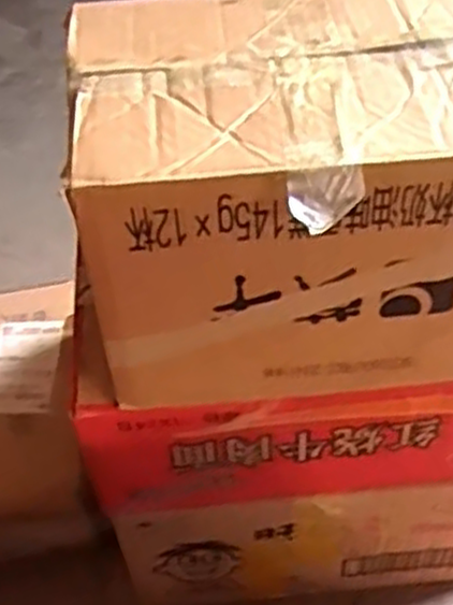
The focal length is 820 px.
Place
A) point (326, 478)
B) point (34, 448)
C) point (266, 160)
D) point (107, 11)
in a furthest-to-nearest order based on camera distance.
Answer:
point (34, 448) → point (326, 478) → point (107, 11) → point (266, 160)

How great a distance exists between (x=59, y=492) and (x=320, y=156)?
0.49 metres

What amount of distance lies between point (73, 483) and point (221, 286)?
378 millimetres

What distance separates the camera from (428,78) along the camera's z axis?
507 mm

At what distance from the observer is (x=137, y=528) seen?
0.71 meters

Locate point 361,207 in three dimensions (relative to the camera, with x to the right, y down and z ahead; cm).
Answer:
(7.8, -5.5, 47.6)

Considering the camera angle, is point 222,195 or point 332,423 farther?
point 332,423

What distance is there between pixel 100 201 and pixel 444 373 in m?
0.28

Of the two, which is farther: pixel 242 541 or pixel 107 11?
pixel 242 541

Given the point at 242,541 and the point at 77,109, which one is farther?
the point at 242,541

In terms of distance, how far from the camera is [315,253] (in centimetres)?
49.9

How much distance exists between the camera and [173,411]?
59.0 cm

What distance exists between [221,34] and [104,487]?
363mm

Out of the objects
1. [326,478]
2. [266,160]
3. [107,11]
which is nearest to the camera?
[266,160]

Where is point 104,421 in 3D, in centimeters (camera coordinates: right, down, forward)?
(-8.9, 8.7, 59.5)

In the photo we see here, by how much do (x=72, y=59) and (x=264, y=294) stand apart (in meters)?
0.20

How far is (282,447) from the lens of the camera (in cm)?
63.8

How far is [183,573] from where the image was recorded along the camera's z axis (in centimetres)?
77.0

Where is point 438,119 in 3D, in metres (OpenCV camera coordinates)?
(0.125, -0.108, 0.484)

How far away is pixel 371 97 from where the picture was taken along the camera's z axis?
0.50 metres

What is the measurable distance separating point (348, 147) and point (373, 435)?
0.26 metres

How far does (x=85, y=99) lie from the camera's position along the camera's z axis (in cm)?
50.2

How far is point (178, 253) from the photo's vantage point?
0.49 m
